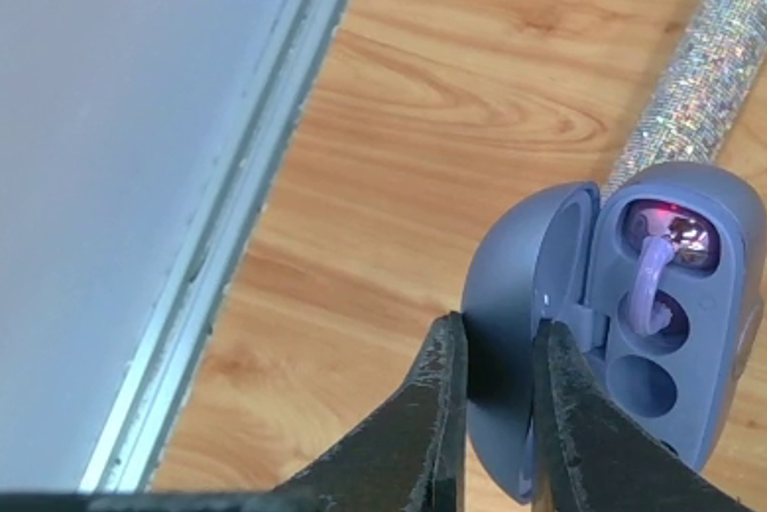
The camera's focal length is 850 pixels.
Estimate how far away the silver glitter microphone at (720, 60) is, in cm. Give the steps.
Real size ~ 3.9 cm
Edges: (682, 43), (757, 77)
Size in pixels = sqrt((757 - 682)**2 + (77 - 43)**2) = 82 px
Distance = focal length * real size / size in pixels = 850 * 3.9 / 82 = 40.4 cm
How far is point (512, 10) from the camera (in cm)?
46.0
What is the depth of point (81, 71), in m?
0.383
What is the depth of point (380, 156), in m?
0.445
